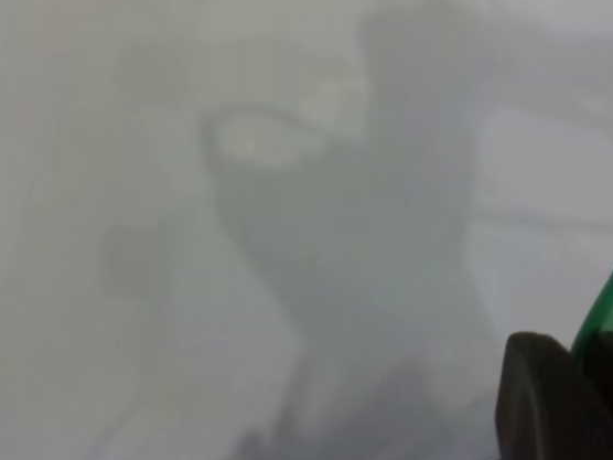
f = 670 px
What distance is the surface at column 185, row 255 from the camera at?
11.5 in
So is the surface at column 350, row 122 further from the camera than 7.8 in, would you say? (yes/no)
Yes
From this vantage point, how far off is the surface at column 68, row 232?
11.2 in
